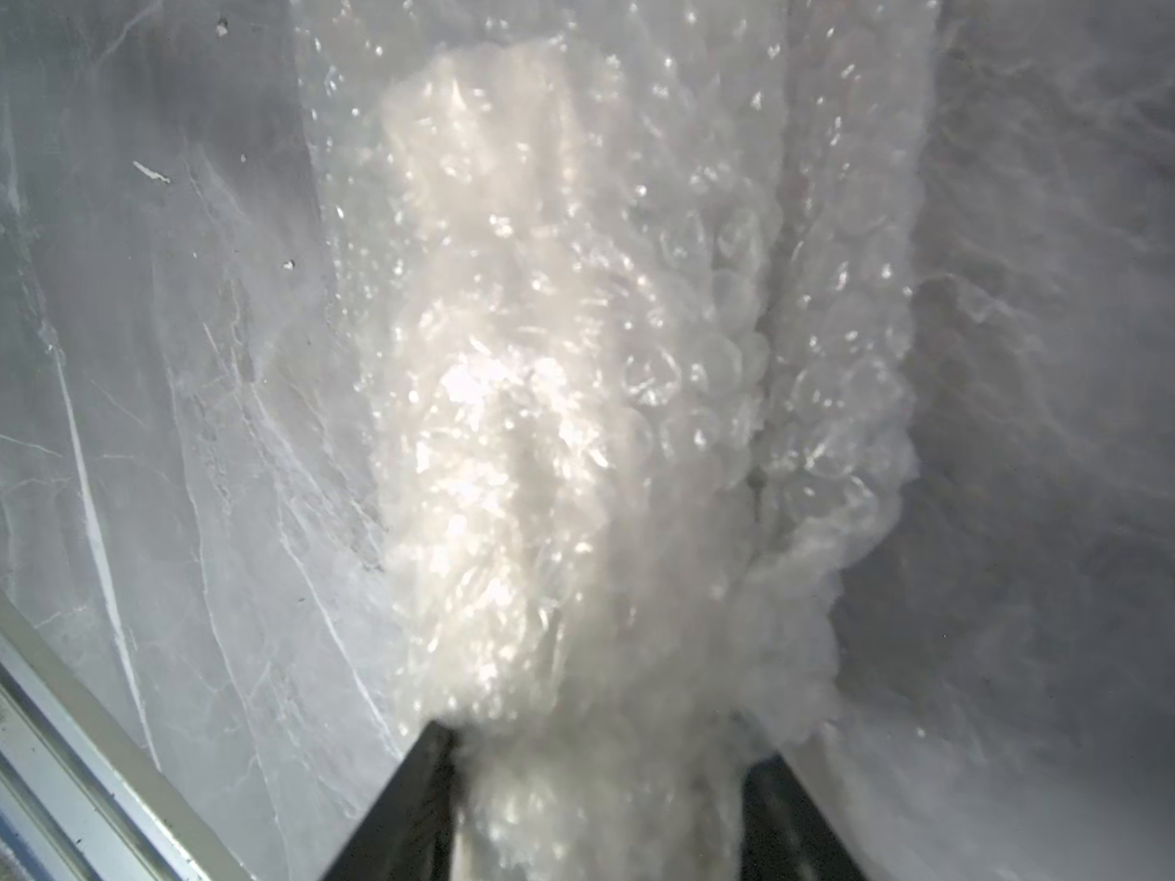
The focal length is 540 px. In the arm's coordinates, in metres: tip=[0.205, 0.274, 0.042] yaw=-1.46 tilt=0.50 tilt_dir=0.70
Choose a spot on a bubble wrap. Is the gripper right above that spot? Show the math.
Bubble wrap: pixel (473, 88)
Spot straight below the gripper: (622, 658)
Error right in the image ≈ -0.011 m
Error up in the image ≈ 0.098 m
Image right, in the arm's axes = (cos(yaw), sin(yaw)) = (cos(-1.46), sin(-1.46)) = (0.111, -0.994)
Image up, in the arm's axes = (-sin(yaw), cos(yaw)) = (0.994, 0.111)
Move = error right × image right + error up × image up = -0.011 × (0.111, -0.994) + 0.098 × (0.994, 0.111) = (0.096, 0.022) m
New position = tip + move = (0.205, 0.274) + (0.096, 0.022) = (0.301, 0.296) m
Length of the move = √(0.096² + 0.022²) = 0.098 m
Lined up (within 0.02 m)? 0.098 ≥ 0.02, so no
